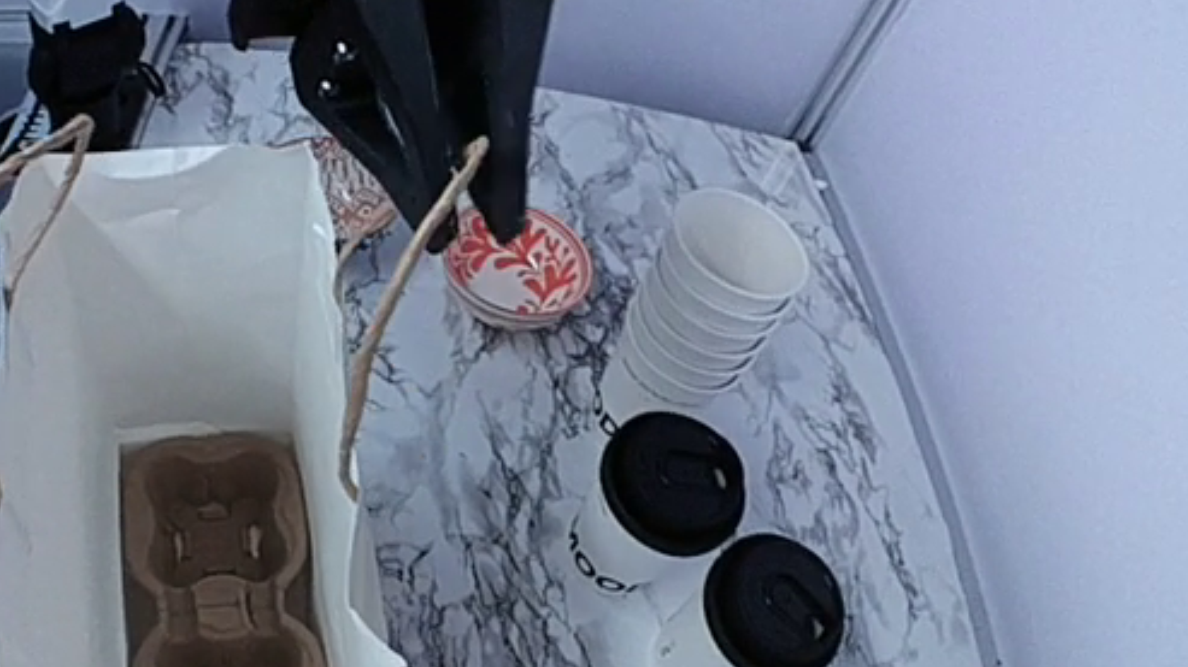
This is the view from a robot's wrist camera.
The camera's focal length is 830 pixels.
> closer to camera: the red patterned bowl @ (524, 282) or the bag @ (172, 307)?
bag
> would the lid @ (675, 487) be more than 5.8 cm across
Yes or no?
yes
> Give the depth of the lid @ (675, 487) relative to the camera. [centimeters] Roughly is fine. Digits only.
45
